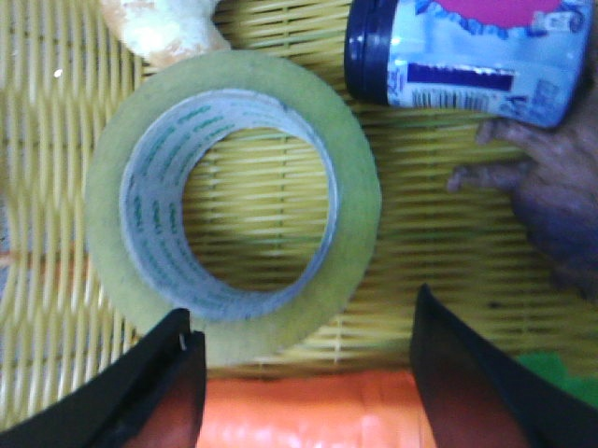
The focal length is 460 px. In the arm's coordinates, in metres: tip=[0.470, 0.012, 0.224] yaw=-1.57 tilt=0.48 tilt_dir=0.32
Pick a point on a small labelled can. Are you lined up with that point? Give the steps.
Small labelled can: at (507, 58)
Going straight down, the gripper lands at: (327, 316)
Gap right in the picture ~ 0.063 m
Gap up in the picture ~ 0.085 m
Picture right, in the arm's axes = (cos(yaw), sin(yaw)) = (cos(-1.57), sin(-1.57)) = (0.001, -1.000)
Picture up, in the arm's axes = (-sin(yaw), cos(yaw)) = (1.000, 0.001)
Move = gap right * picture right + gap up * picture up = 0.063 * (0.001, -1.000) + 0.085 * (1.000, 0.001) = (0.085, -0.063) m
New position = tip + move = (0.470, 0.012) + (0.085, -0.063) = (0.555, -0.051) m
Distance to move = sqrt(0.085**2 + (-0.063)**2) = 0.106 m
Lined up (within 0.02 m)? 0.106 >= 0.02, so no
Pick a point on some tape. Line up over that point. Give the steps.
Tape: at (212, 95)
Going straight down, the gripper lands at: (327, 316)
Gap right in the picture ~ -0.041 m
Gap up in the picture ~ 0.081 m
Picture right, in the arm's axes = (cos(yaw), sin(yaw)) = (cos(-1.57), sin(-1.57)) = (0.001, -1.000)
Picture up, in the arm's axes = (-sin(yaw), cos(yaw)) = (1.000, 0.001)
Move = gap right * picture right + gap up * picture up = -0.041 * (0.001, -1.000) + 0.081 * (1.000, 0.001) = (0.081, 0.041) m
New position = tip + move = (0.470, 0.012) + (0.081, 0.041) = (0.551, 0.053) m
Distance to move = sqrt(0.081**2 + 0.041**2) = 0.091 m
Lined up to begin with (within 0.02 m)? 0.091 >= 0.02, so no
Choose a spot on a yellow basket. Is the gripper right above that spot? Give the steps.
Yellow basket: at (67, 74)
Going straight down, the gripper lands at: (327, 316)
Gap right in the picture ~ -0.114 m
Gap up in the picture ~ 0.103 m
Picture right, in the arm's axes = (cos(yaw), sin(yaw)) = (cos(-1.57), sin(-1.57)) = (0.001, -1.000)
Picture up, in the arm's axes = (-sin(yaw), cos(yaw)) = (1.000, 0.001)
Move = gap right * picture right + gap up * picture up = -0.114 * (0.001, -1.000) + 0.103 * (1.000, 0.001) = (0.103, 0.114) m
New position = tip + move = (0.470, 0.012) + (0.103, 0.114) = (0.573, 0.126) m
Distance to move = sqrt(0.103**2 + 0.114**2) = 0.154 m
Lined up (within 0.02 m)? 0.154 >= 0.02, so no
